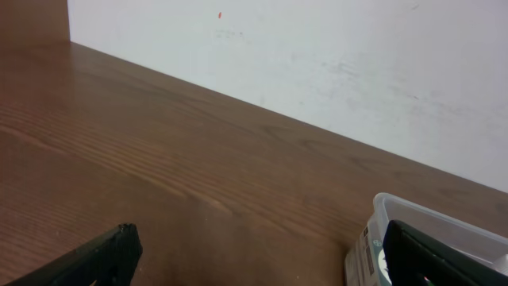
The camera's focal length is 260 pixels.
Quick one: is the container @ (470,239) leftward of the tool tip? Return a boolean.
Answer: False
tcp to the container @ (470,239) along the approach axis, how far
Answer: About 13.6 centimeters.
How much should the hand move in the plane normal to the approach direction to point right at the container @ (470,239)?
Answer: Right by 23.6 centimeters, down by 14.6 centimeters.
